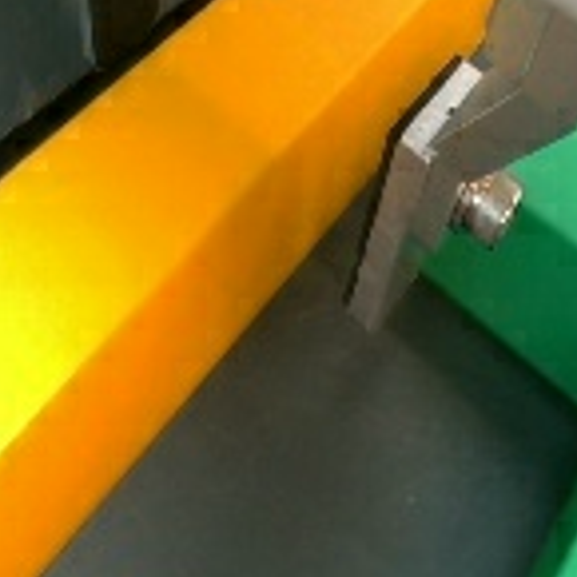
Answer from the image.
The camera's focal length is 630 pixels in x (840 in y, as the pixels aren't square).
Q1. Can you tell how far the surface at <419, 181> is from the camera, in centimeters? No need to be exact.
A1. 11 cm

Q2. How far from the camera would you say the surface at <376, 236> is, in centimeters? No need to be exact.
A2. 13 cm

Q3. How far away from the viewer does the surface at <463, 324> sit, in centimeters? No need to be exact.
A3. 16 cm

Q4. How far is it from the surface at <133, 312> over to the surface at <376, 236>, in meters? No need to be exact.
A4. 0.05 m

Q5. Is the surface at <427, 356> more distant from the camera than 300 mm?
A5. No

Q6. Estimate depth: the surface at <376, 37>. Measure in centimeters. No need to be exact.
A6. 14 cm

